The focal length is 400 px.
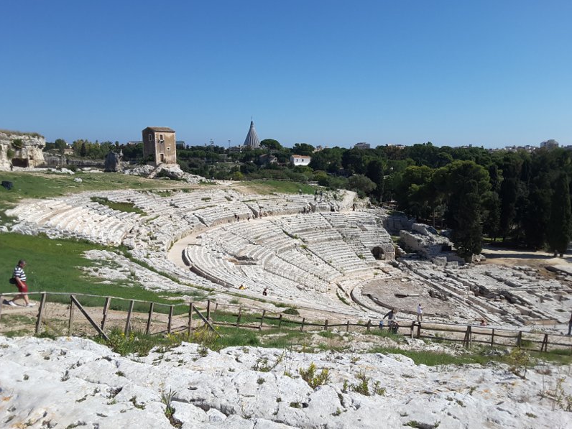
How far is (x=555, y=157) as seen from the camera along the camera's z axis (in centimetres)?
4440

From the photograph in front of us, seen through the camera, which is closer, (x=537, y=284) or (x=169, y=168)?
(x=537, y=284)

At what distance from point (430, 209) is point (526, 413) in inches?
1700

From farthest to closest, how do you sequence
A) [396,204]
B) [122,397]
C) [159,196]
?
[396,204]
[159,196]
[122,397]

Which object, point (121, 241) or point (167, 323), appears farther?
point (121, 241)

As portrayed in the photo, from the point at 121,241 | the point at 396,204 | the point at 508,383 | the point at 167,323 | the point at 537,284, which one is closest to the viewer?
the point at 508,383

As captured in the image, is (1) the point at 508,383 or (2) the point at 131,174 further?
(2) the point at 131,174

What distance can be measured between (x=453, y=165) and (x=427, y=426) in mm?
37799

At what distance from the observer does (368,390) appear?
5.98 m

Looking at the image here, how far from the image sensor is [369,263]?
105ft

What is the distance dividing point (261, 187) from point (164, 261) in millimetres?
24448

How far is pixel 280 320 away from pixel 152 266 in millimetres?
9213

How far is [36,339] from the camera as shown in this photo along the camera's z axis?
262 inches

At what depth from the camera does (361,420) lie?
5.05 m

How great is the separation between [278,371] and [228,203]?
30.0 meters

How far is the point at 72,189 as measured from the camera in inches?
1083

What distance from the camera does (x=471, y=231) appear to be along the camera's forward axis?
31165 mm

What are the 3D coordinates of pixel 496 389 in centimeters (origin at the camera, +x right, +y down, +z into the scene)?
(348, 289, 655)

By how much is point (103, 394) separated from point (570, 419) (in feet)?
20.4

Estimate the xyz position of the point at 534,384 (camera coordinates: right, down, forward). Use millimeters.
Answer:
(4291, 2935, 6852)

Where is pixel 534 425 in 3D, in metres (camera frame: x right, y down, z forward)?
(3.33, 2.83, 5.32)

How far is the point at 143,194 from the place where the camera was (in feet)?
102

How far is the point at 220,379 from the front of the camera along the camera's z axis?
5754mm
